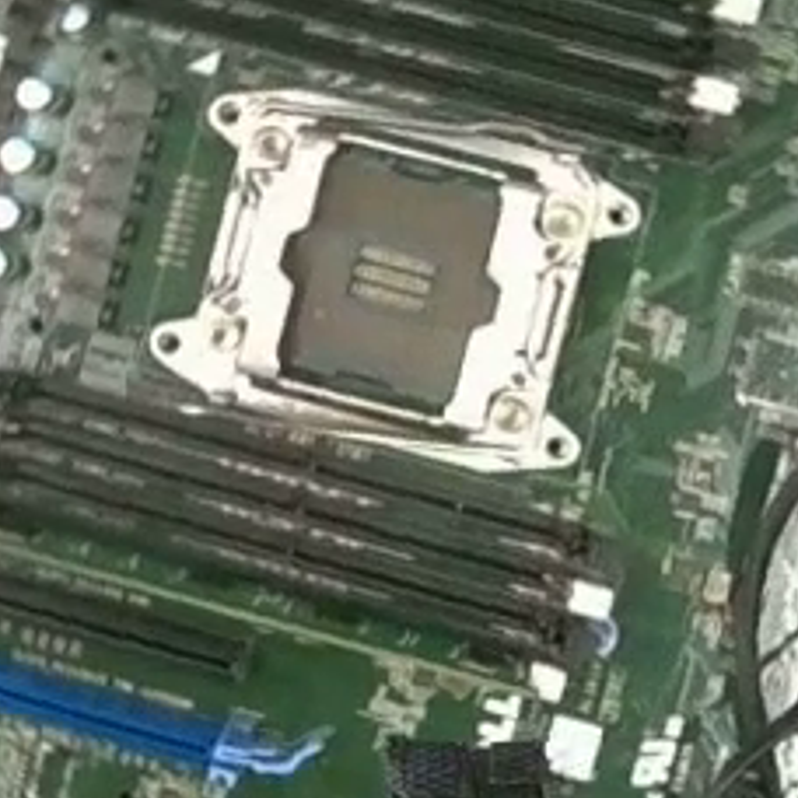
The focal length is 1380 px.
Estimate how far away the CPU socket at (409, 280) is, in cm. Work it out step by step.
Real size ≈ 8.3 cm
Endpoints: (221, 233), (567, 320)
Size in the image = √((567 - 221)² + (320 - 233)²) = 357 px
Distance from the camera = focal length · real size / size in the image = 1380 · 8.3 / 357 = 32.1 cm
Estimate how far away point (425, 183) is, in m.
0.321
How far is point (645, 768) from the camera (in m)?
0.316
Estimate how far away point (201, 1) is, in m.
0.327
